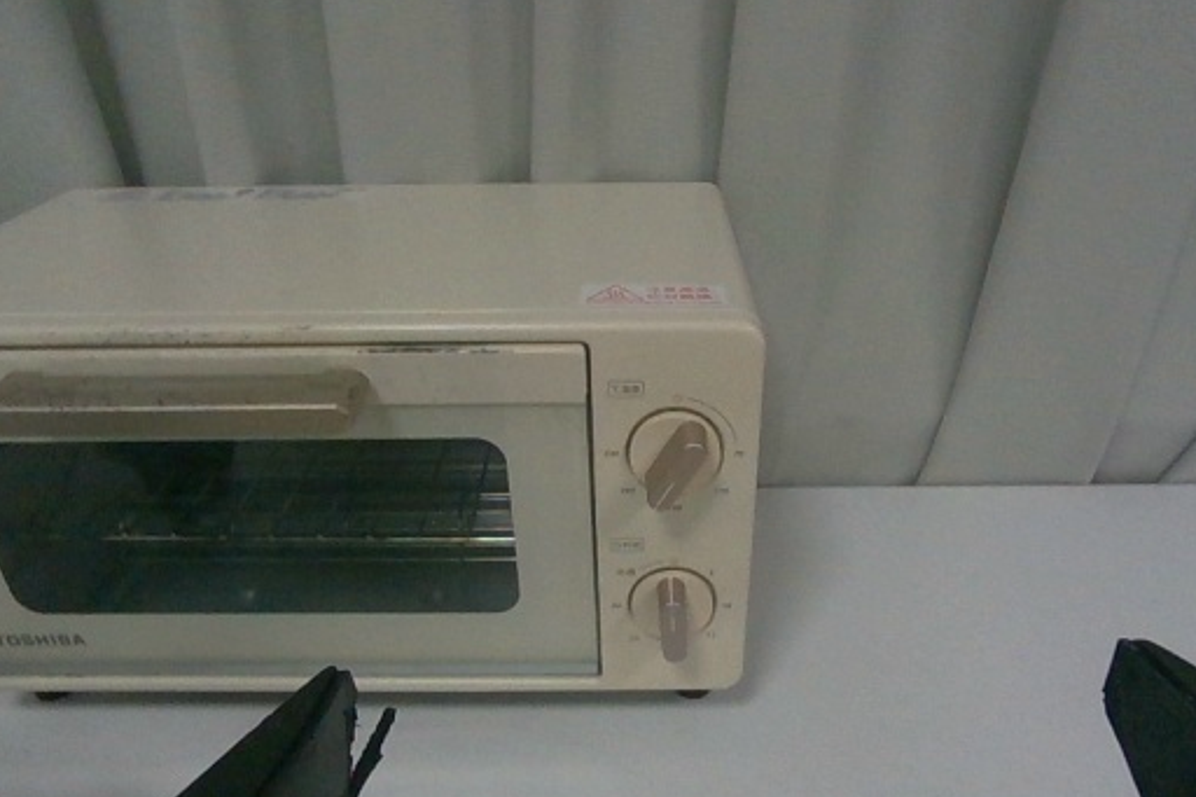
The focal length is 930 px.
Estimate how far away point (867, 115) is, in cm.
48.0
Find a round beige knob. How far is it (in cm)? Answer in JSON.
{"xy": [673, 447], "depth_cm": 34.8}
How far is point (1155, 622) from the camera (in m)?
0.503
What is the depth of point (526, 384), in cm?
33.9
